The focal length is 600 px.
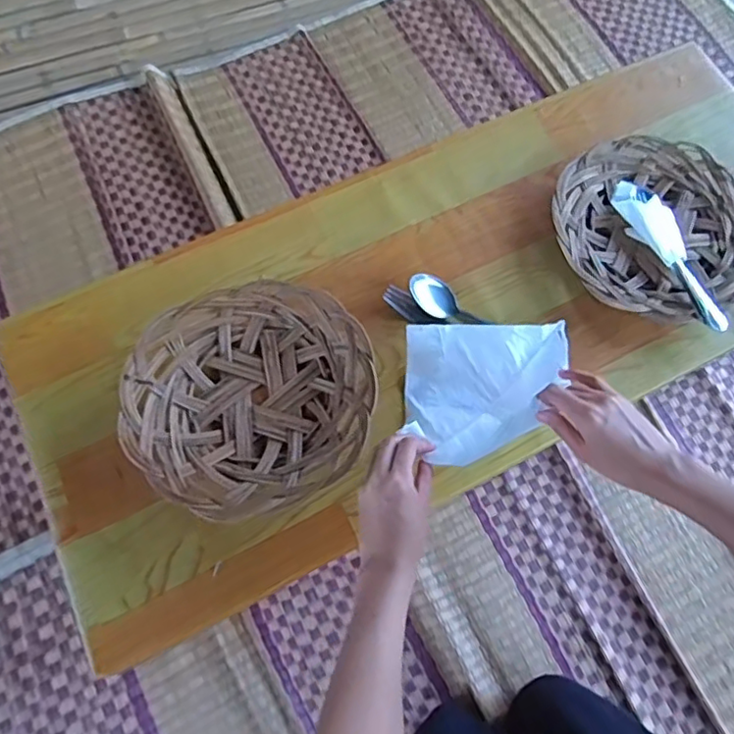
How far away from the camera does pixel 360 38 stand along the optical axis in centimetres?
117.9

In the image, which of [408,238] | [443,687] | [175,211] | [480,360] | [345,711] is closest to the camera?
[345,711]

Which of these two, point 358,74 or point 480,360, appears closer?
point 480,360

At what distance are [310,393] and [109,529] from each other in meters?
0.229

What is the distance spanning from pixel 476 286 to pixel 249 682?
60.7cm

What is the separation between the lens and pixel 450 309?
64.9 cm

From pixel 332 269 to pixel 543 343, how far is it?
252 millimetres

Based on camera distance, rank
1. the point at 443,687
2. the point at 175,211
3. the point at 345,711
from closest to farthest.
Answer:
the point at 345,711, the point at 443,687, the point at 175,211

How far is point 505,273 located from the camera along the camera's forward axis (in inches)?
26.05

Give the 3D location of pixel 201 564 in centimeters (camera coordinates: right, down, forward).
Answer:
(-15.3, 18.7, 60.5)

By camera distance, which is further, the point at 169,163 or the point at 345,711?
the point at 169,163

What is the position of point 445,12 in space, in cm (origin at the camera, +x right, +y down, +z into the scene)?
(16.6, -72.6, 119.1)

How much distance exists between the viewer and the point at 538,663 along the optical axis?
816 mm

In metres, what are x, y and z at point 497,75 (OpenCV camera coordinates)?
(0.257, -0.570, 1.129)

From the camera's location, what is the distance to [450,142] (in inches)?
28.84

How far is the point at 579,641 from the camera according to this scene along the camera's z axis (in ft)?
2.691

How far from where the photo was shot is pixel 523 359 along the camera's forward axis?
2.019 feet

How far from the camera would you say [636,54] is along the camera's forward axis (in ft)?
3.704

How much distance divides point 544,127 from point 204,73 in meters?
0.731

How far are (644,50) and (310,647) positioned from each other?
1.227 metres

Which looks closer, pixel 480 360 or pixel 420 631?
pixel 480 360

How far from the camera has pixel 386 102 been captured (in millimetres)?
1125

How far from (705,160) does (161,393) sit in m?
0.665
